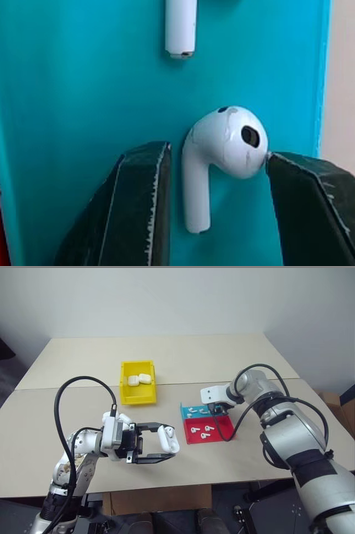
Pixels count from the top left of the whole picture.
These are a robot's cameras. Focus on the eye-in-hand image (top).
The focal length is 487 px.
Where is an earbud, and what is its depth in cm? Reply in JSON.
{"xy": [217, 160], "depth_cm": 9.4}
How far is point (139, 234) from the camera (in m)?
0.065
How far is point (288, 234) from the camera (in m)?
0.085
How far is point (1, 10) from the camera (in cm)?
8.2
